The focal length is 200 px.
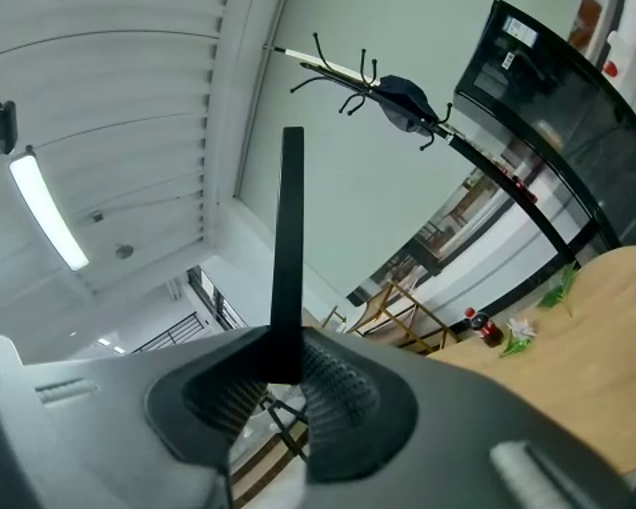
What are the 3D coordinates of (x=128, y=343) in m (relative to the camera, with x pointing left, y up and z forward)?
(6.643, -3.551, 5.209)

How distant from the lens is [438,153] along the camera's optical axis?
1133 millimetres

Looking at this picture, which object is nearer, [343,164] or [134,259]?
[343,164]

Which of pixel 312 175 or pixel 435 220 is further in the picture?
pixel 312 175

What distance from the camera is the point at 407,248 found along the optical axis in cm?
161.2

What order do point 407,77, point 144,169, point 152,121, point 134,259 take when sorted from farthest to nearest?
point 134,259
point 144,169
point 152,121
point 407,77

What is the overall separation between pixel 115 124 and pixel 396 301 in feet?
10.030

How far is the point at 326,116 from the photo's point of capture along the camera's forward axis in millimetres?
1384

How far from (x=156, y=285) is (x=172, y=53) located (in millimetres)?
2958

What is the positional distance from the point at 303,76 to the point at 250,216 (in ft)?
5.581

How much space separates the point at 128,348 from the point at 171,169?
7.615 meters

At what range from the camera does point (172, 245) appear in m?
2.613

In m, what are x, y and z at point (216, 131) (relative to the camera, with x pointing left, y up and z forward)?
(1.022, 1.269, 1.665)

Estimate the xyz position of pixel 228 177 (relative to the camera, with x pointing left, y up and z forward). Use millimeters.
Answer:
(1113, 958, 2242)

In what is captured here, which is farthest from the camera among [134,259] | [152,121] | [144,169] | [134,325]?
[134,325]

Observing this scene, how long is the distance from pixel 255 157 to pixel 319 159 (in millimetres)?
856

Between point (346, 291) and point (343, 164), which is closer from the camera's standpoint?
point (343, 164)

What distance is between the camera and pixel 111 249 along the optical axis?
1695mm

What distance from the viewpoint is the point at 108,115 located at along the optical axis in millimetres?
829

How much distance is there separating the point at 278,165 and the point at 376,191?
1.033m

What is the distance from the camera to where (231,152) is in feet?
6.450

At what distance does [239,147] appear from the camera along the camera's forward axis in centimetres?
199.3

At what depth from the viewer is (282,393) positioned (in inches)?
107.72
